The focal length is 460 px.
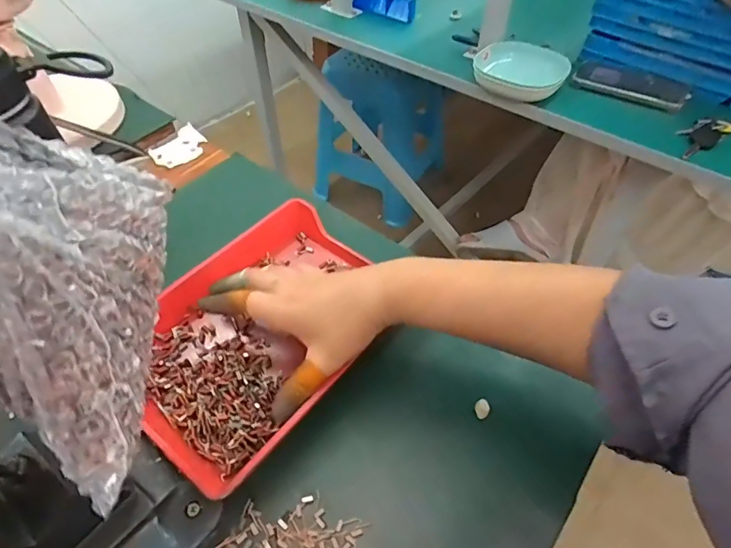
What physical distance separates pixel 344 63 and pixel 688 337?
1.362 m

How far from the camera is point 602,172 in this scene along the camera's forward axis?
101.3 cm

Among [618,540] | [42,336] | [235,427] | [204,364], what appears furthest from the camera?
[618,540]

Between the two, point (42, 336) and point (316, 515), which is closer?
point (42, 336)

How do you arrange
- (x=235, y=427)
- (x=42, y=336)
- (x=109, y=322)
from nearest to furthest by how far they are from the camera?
(x=42, y=336) → (x=109, y=322) → (x=235, y=427)

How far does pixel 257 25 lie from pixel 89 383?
3.740 feet

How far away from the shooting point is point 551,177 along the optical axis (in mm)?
1095

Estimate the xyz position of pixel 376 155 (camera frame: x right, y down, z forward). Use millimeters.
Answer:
(28, -285, 1107)

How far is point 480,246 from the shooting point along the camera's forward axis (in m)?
1.023

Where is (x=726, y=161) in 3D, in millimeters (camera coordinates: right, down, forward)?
(573, -179, 719)

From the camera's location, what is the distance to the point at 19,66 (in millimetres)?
341

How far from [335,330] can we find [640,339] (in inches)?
7.60

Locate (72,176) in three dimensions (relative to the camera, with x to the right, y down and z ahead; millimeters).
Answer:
(-120, -40, 193)

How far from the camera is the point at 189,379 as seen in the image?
15.00 inches

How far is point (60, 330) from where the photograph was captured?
183 millimetres

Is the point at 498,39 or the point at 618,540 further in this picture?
the point at 618,540

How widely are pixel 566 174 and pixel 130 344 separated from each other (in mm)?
1059

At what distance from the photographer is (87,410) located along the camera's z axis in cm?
19.3

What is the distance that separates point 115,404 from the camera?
8.31 inches

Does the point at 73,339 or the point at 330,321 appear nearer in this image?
the point at 73,339

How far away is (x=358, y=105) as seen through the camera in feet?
4.873

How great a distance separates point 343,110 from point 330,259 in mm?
750

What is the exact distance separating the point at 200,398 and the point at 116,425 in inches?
6.58
